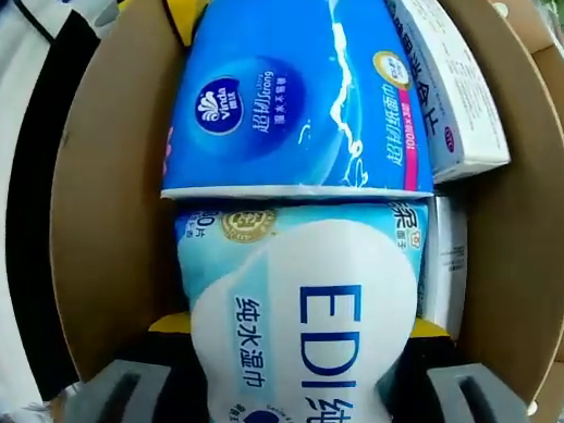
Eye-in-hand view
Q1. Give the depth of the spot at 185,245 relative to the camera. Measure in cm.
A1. roughly 7.2 cm

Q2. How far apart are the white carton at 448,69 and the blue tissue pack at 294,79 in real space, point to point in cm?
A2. roughly 6.0 cm

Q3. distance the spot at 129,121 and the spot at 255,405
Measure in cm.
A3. roughly 11.2 cm

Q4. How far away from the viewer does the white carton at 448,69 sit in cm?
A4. roughly 5.6 cm

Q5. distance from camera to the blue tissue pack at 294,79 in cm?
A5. roughly 6.3 cm

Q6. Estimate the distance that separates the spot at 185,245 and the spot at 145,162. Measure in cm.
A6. roughly 3.9 cm

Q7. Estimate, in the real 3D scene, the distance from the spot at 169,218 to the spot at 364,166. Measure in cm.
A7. roughly 8.3 cm

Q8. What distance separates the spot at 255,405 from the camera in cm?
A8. roughly 5.9 cm

